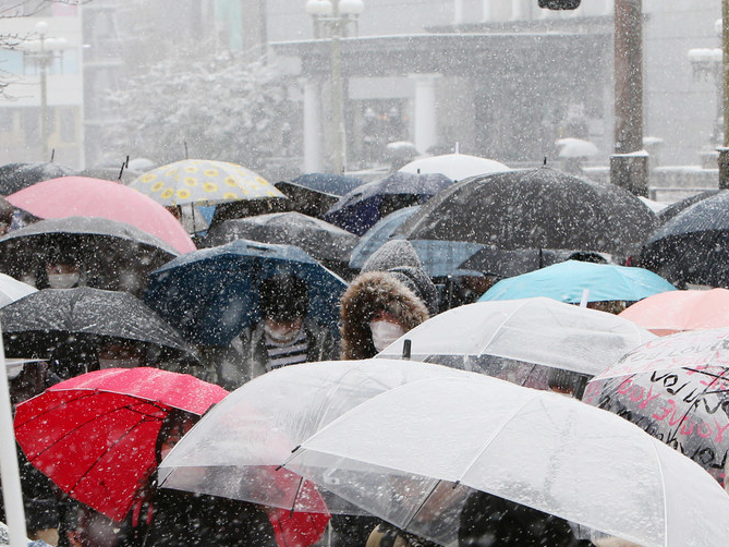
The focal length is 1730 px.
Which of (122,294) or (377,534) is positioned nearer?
(377,534)

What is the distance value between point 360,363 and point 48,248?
4.79 metres

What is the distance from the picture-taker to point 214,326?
8844mm

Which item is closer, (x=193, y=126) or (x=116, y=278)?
(x=116, y=278)

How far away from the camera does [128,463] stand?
5896mm

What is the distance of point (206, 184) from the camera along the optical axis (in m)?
13.7

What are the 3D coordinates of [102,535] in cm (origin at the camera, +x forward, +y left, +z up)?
(578, 87, -87)

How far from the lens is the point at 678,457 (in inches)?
163

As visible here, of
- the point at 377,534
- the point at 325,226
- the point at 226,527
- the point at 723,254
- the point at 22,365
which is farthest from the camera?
the point at 325,226

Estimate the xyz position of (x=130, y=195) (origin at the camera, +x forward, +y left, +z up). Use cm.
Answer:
(1136, 154, 51)

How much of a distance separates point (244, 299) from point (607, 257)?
3200 millimetres

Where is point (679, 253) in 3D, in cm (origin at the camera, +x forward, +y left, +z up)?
(972, -178, 11)

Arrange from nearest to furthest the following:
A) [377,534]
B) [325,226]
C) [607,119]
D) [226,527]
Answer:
[377,534] → [226,527] → [325,226] → [607,119]

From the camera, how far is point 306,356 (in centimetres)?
884

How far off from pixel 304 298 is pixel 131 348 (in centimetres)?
146

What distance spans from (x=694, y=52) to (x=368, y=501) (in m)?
41.0

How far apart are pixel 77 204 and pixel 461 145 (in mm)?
53309

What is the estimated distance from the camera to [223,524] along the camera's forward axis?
17.9ft

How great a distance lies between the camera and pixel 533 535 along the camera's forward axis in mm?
3634

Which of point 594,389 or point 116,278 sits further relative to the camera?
point 116,278

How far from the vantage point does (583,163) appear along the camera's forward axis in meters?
50.8

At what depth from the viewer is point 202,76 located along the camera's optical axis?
68.0 metres

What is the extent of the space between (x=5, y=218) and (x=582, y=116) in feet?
165
